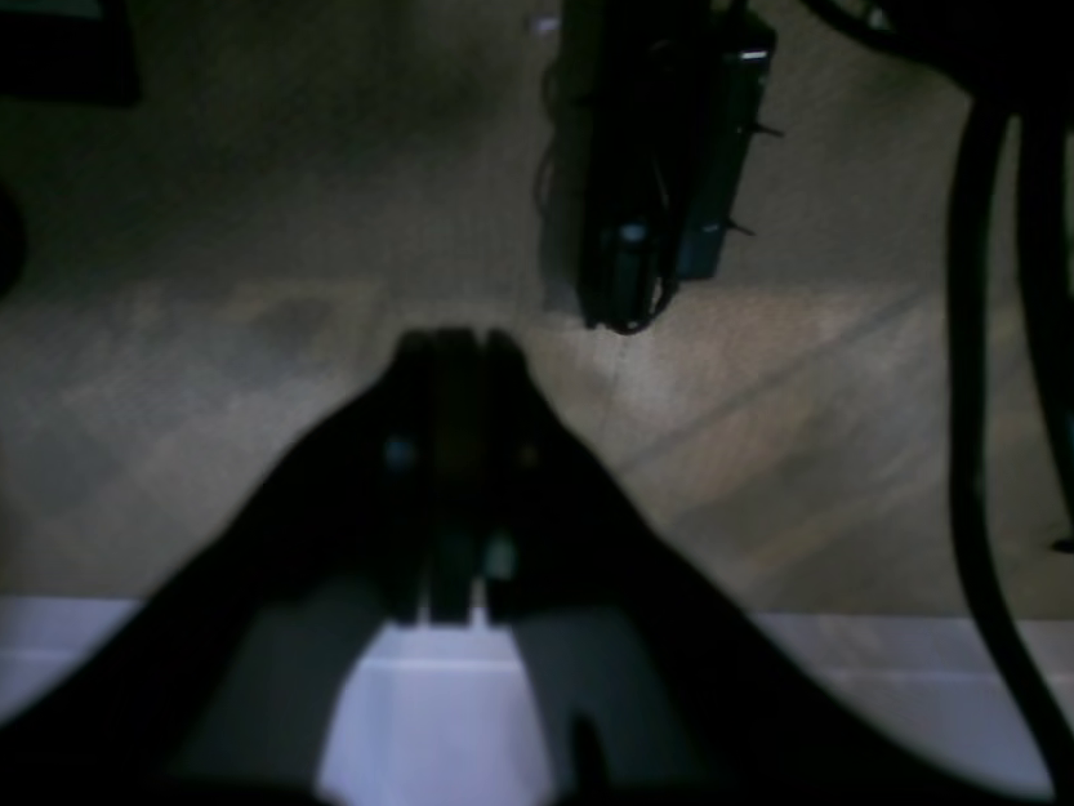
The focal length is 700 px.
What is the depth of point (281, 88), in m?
0.587
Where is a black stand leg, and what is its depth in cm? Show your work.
Location: (660, 141)
Endpoints: (591, 133), (747, 151)
Size in pixels = sqrt((747 - 591)^2 + (151 - 133)^2) = 157 px
Real size: about 12.3 cm
Distance = focal length * real size / size in pixels = 700 * 12.3 / 157 = 54.8 cm
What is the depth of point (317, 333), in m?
0.763
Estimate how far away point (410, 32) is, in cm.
55.5
